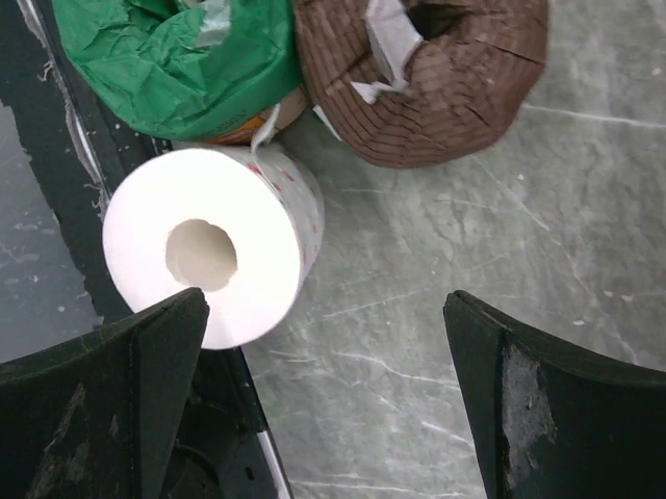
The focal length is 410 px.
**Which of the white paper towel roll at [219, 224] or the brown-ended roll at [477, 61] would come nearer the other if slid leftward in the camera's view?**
the brown-ended roll

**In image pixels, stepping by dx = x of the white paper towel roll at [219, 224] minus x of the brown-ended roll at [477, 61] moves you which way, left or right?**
left

